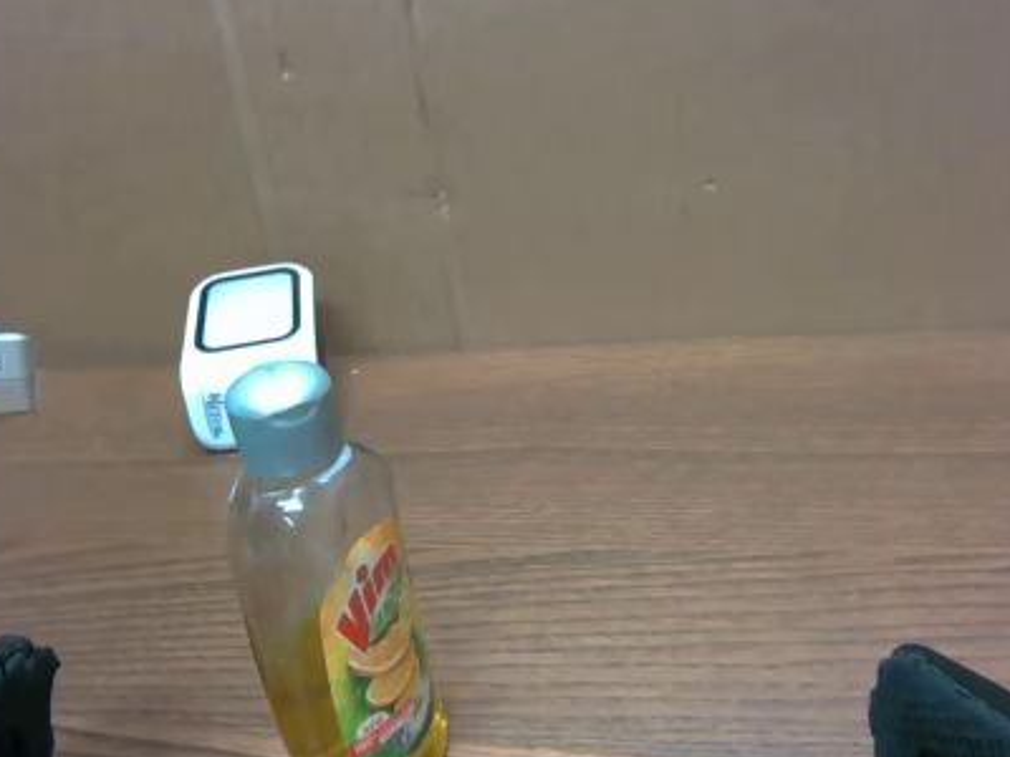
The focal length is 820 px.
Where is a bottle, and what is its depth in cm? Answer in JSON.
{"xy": [314, 536], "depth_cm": 24.0}
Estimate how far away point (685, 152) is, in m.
0.56
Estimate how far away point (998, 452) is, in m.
0.43
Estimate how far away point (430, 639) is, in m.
0.36
